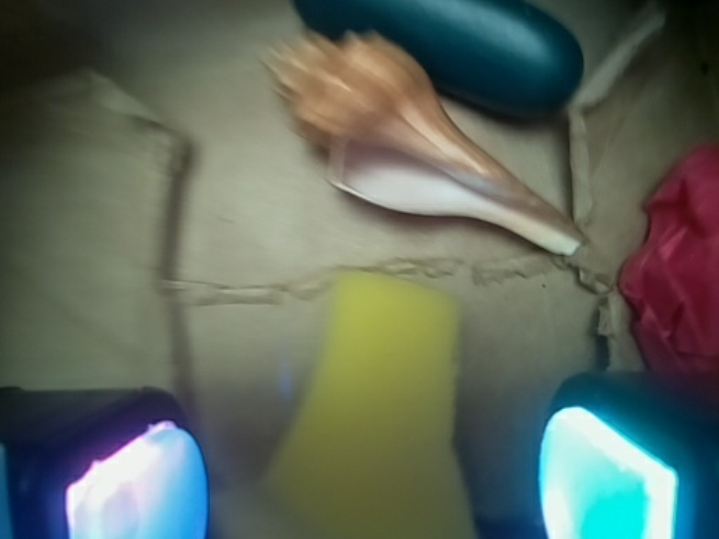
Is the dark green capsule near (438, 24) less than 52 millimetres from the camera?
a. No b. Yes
a
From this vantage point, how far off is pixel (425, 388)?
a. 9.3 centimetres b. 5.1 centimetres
a
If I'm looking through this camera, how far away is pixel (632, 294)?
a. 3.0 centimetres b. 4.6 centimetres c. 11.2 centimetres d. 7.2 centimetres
c
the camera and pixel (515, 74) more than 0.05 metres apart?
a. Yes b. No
a
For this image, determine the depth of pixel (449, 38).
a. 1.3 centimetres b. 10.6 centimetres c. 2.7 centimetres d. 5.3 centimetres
b
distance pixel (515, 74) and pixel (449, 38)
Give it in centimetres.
1.8 centimetres
